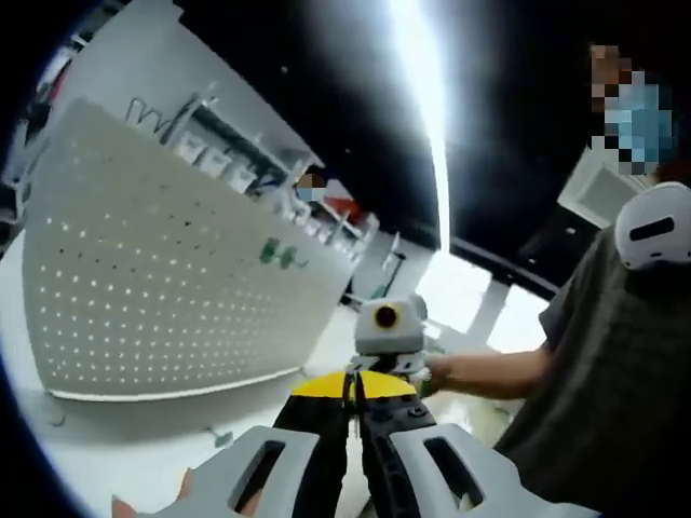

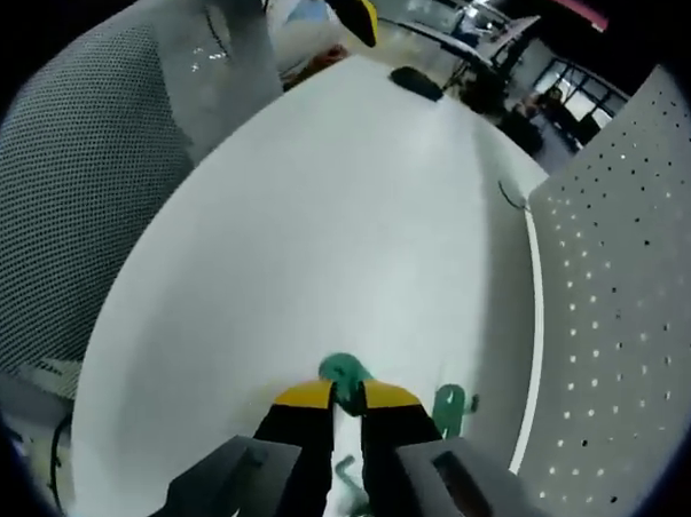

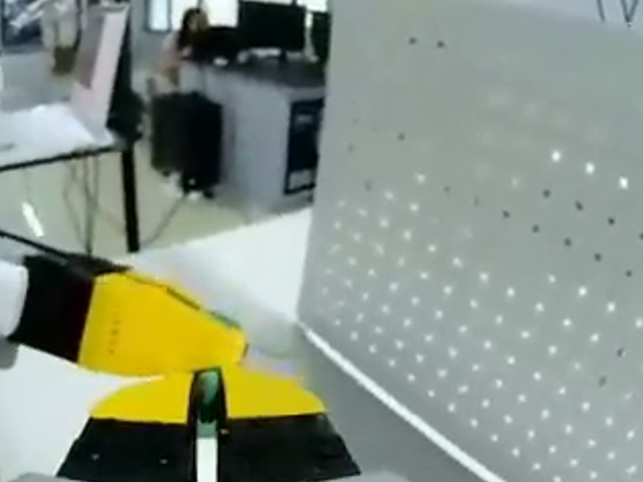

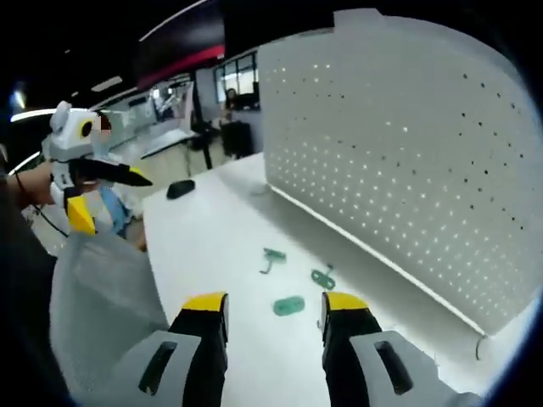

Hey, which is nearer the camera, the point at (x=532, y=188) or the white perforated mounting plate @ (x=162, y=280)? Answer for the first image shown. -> the white perforated mounting plate @ (x=162, y=280)
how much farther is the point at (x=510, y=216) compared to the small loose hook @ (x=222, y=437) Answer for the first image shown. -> approx. 2.51 m
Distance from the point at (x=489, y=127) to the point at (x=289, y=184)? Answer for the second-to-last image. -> approx. 2.37 m
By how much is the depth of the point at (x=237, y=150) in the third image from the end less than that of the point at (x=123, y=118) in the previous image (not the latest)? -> 0.64 m
